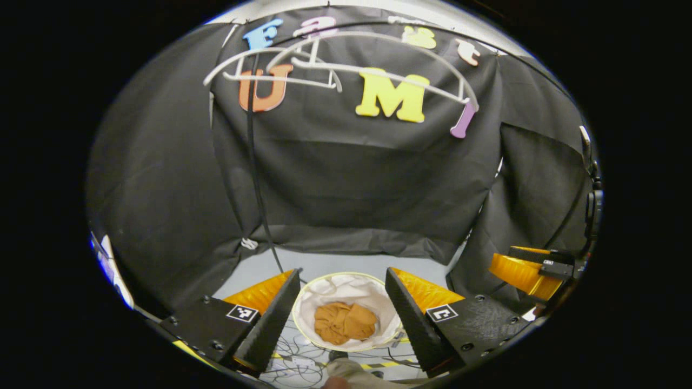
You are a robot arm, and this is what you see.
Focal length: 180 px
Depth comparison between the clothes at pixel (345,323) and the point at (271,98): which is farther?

the point at (271,98)

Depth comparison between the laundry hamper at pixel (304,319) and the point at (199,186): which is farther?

the point at (199,186)

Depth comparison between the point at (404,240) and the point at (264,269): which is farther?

the point at (404,240)

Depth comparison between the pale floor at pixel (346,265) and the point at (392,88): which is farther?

the pale floor at pixel (346,265)

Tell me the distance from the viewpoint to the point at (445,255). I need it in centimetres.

109.0 centimetres

